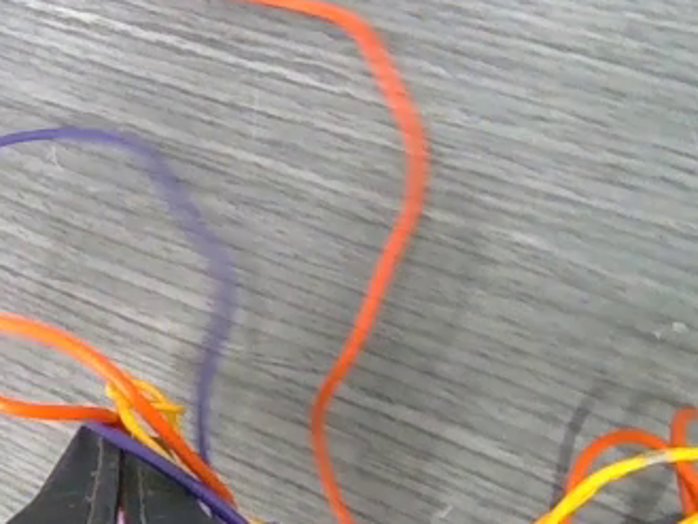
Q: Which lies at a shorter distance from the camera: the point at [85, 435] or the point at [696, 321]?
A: the point at [85, 435]
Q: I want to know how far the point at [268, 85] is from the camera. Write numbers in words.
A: eighteen centimetres
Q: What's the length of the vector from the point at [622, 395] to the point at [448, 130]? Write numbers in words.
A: five centimetres
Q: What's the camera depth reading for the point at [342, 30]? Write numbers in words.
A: eighteen centimetres
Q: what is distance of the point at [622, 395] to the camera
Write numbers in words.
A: seventeen centimetres
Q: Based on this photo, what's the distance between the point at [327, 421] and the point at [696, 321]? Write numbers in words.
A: six centimetres
